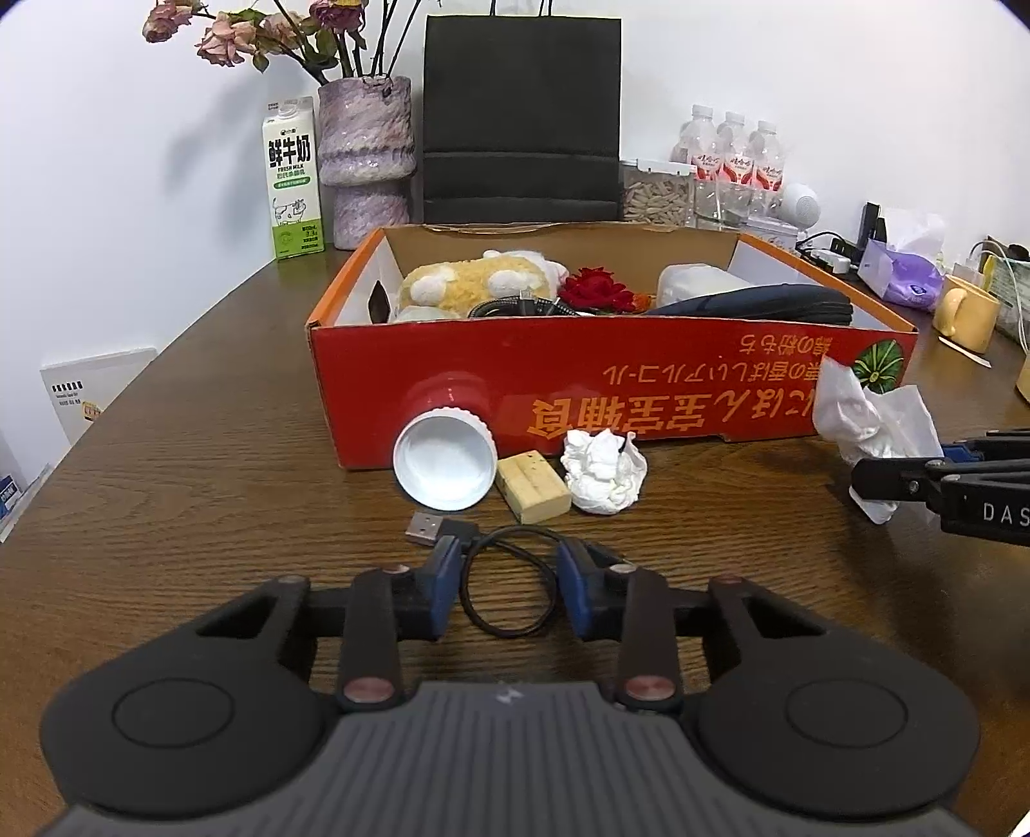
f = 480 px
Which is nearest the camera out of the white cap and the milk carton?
the white cap
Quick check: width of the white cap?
4.2 cm
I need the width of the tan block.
2.4 cm
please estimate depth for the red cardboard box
20.2 cm
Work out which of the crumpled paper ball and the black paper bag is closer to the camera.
the crumpled paper ball
